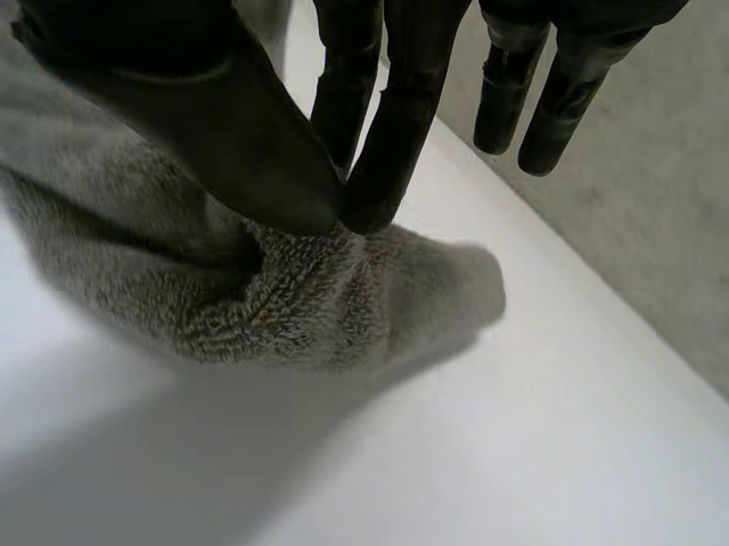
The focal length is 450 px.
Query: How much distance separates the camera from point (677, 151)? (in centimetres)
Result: The camera is 59.2 cm from point (677, 151).
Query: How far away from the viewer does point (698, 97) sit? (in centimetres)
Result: I'd say 57.0 cm.
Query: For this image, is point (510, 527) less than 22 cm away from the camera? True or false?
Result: false
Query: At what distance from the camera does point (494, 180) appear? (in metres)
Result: The depth is 0.696 m.
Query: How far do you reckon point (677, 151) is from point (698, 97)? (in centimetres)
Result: I'd say 6.9 cm.
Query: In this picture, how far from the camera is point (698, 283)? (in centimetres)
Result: 60.3 cm.
